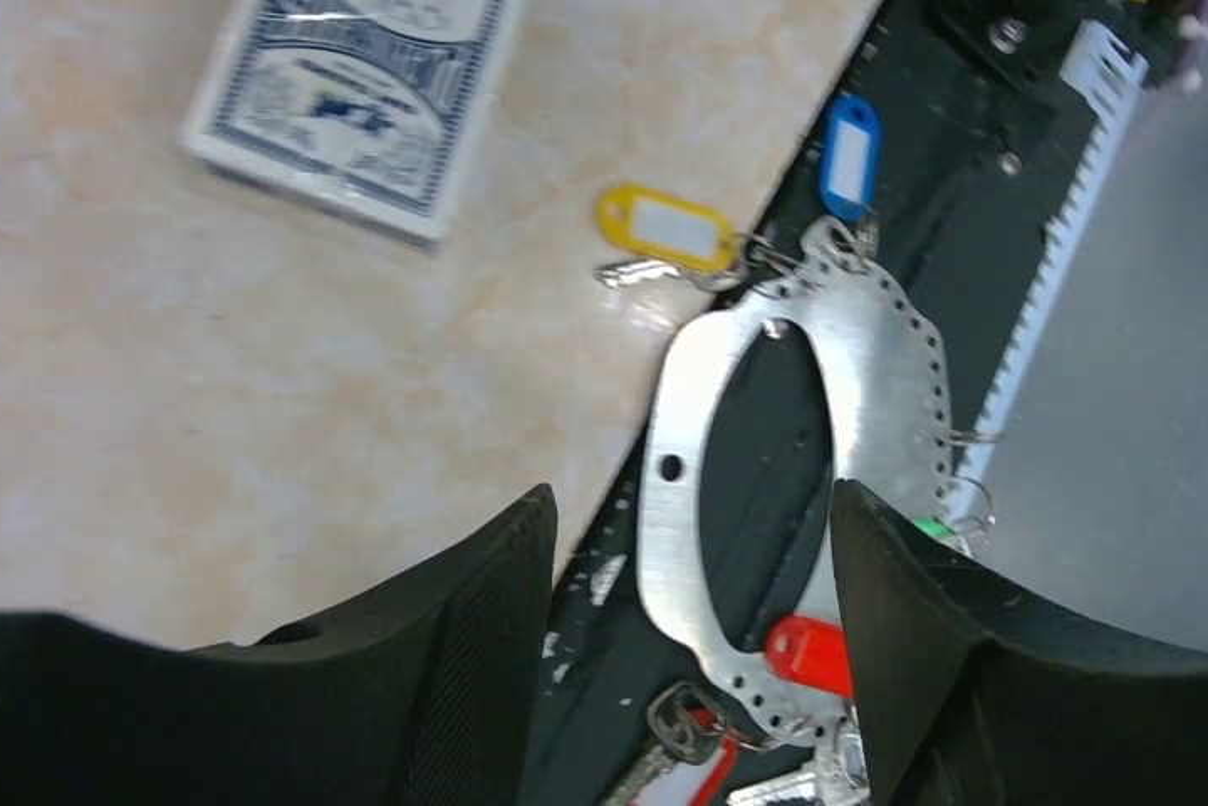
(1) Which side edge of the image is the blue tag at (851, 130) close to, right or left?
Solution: right
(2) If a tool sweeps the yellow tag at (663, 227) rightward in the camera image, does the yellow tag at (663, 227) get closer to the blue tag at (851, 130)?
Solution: yes
